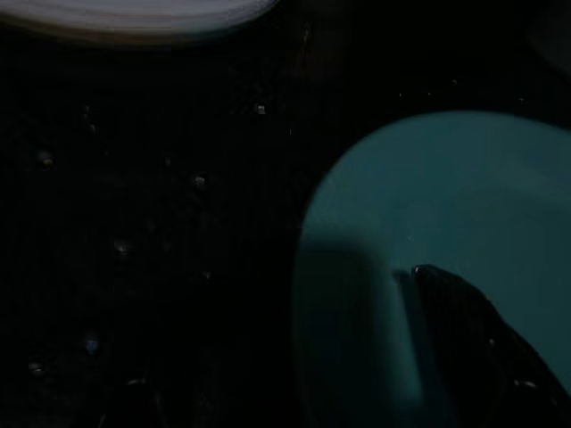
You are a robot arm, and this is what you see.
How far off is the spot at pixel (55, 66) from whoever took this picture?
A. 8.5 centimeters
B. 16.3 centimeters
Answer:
B. 16.3 centimeters
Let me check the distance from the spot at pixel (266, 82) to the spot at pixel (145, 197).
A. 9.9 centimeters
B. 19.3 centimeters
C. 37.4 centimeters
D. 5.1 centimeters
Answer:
A. 9.9 centimeters
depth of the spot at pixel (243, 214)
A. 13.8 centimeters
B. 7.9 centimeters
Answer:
A. 13.8 centimeters
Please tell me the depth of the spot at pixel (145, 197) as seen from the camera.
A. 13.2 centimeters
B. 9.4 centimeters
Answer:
A. 13.2 centimeters
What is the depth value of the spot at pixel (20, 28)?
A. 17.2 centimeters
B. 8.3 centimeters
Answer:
A. 17.2 centimeters
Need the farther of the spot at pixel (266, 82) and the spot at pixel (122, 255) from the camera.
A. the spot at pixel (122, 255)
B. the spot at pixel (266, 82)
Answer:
B. the spot at pixel (266, 82)
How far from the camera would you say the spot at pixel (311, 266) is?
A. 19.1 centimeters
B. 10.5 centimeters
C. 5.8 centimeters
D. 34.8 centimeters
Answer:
B. 10.5 centimeters
